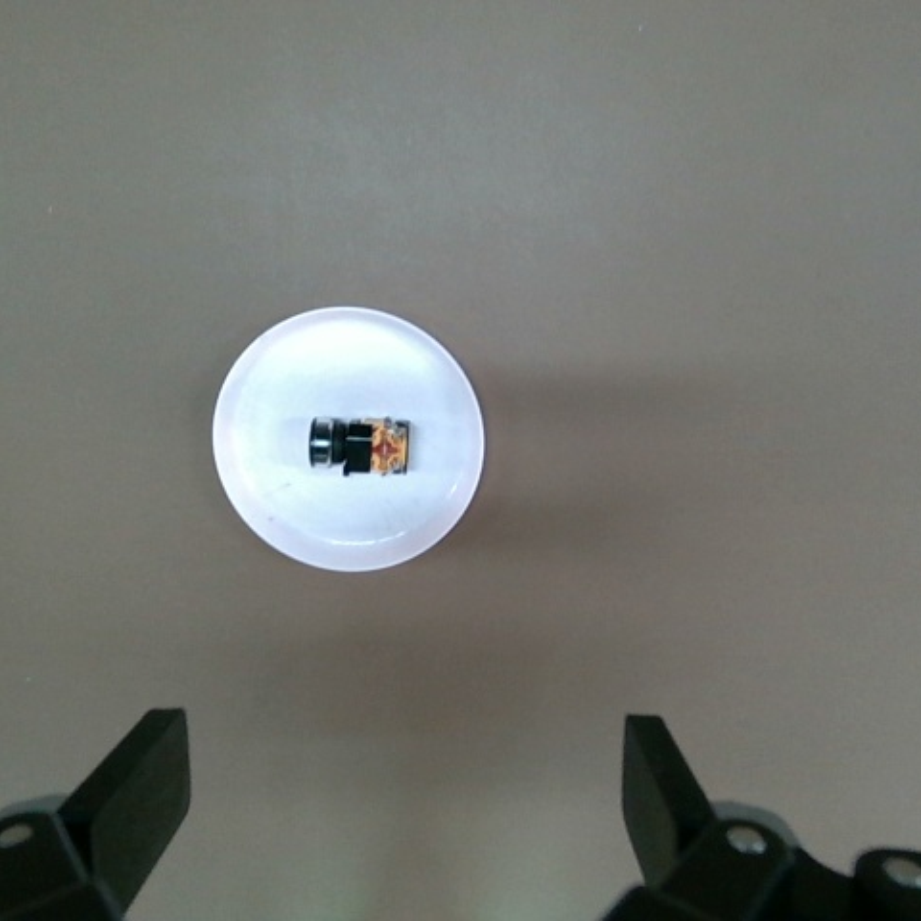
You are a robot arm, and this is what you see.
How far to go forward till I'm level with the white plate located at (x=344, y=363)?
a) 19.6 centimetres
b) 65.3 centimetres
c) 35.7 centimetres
c)
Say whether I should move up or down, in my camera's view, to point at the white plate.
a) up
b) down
a)
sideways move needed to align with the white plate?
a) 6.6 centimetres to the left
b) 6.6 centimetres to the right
a)
